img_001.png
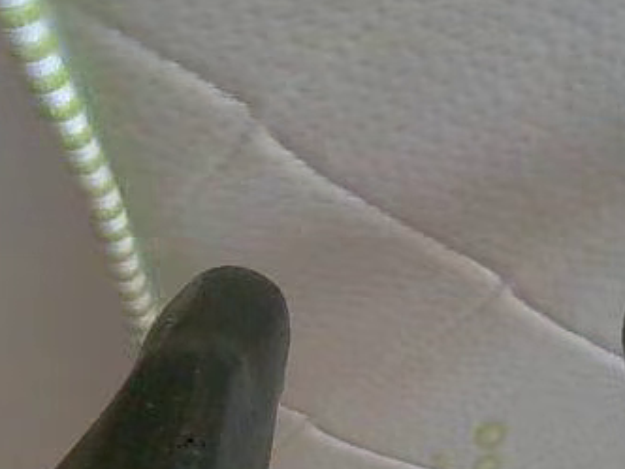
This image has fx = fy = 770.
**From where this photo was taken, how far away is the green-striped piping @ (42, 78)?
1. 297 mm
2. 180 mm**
2.

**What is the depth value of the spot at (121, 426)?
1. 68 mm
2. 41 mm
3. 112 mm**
1.

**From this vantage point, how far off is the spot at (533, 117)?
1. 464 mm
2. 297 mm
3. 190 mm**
3.

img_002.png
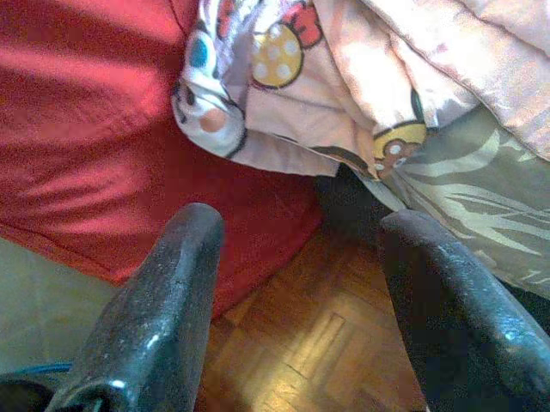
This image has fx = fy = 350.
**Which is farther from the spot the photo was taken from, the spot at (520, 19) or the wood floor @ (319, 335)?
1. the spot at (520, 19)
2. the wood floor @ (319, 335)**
2.

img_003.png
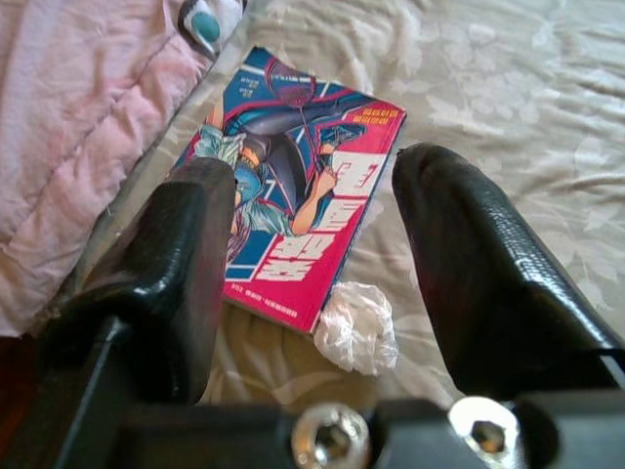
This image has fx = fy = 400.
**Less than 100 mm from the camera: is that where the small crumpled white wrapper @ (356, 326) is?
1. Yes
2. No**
2.

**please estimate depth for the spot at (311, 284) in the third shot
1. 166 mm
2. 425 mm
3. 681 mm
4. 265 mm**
4.

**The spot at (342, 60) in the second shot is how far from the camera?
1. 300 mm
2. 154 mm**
1.

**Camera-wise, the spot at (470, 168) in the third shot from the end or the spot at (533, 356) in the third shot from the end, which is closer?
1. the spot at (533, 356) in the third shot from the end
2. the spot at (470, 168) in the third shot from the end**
2.

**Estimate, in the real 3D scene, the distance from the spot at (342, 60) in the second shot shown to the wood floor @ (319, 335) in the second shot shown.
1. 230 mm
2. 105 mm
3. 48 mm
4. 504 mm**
4.

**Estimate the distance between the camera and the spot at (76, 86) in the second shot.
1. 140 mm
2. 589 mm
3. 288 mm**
3.

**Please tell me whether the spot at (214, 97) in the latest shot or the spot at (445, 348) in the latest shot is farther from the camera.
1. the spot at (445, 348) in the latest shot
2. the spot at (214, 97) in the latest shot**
2.

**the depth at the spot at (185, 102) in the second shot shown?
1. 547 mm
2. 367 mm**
2.

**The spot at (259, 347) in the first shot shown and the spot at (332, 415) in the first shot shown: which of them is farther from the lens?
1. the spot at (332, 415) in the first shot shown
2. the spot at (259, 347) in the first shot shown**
1.

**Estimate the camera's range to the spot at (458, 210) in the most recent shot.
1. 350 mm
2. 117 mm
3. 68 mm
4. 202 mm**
3.

